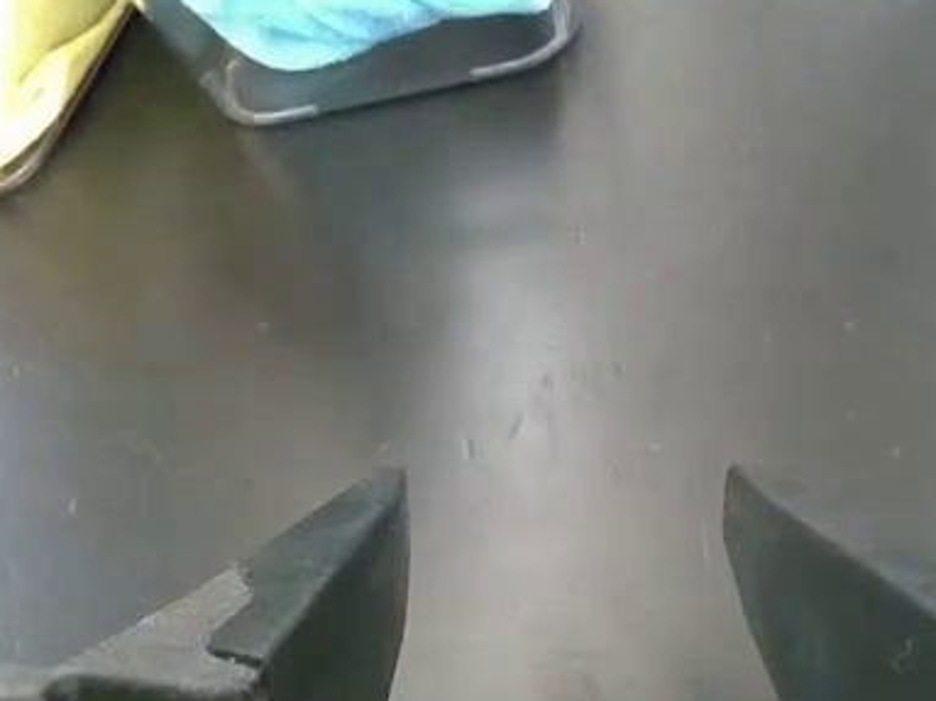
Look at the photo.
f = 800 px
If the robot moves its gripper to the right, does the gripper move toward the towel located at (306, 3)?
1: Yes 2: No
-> 2
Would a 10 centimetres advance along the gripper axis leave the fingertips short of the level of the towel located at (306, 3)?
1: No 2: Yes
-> 2
